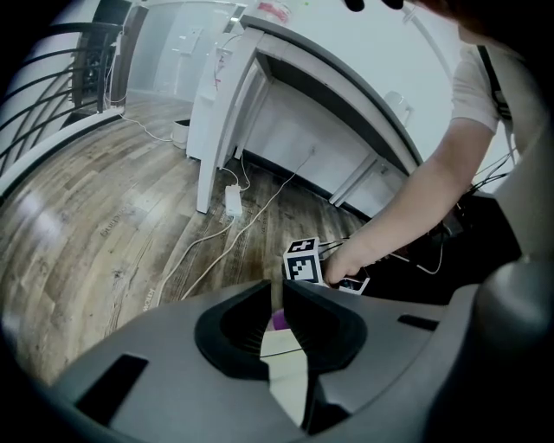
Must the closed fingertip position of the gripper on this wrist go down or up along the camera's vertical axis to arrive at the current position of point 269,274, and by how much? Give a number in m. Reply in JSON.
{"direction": "down", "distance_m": 0.214}

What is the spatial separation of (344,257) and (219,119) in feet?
1.576

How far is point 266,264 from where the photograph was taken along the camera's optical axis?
60.2cm

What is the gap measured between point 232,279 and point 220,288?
0.062 meters

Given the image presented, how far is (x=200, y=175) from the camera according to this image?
46.1cm

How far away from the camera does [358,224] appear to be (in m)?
1.456

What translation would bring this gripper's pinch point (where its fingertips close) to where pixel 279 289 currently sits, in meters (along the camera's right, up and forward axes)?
(0.002, -0.275, 0.438)

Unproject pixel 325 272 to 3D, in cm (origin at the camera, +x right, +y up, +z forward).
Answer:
(9.5, -10.9, 23.5)

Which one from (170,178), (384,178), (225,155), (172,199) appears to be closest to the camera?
(172,199)

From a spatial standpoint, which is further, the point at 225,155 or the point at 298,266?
the point at 225,155

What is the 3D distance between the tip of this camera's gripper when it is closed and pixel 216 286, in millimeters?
459

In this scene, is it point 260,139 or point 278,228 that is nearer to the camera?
point 278,228

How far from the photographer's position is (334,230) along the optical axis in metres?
1.097

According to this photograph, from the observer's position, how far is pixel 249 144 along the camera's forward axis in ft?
3.438

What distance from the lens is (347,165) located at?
1169mm

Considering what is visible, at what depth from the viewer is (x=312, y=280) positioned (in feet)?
0.704

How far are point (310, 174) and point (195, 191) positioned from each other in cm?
102.7

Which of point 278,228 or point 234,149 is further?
point 234,149

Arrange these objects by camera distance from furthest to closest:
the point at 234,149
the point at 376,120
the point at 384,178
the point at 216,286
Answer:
the point at 384,178 > the point at 234,149 > the point at 216,286 > the point at 376,120

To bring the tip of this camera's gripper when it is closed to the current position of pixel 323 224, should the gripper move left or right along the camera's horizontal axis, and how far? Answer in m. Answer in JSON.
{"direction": "right", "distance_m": 0.381}

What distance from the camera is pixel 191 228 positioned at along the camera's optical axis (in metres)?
0.535

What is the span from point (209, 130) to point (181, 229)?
42.5 cm

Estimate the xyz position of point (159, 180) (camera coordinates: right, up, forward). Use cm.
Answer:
(-67.0, 20.9, 58.8)

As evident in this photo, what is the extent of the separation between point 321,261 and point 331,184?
4.123 feet

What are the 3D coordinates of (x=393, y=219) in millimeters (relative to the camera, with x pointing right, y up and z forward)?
(190, -4, 173)

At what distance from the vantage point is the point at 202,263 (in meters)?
0.468

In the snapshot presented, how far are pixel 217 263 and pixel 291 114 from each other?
112.7 cm
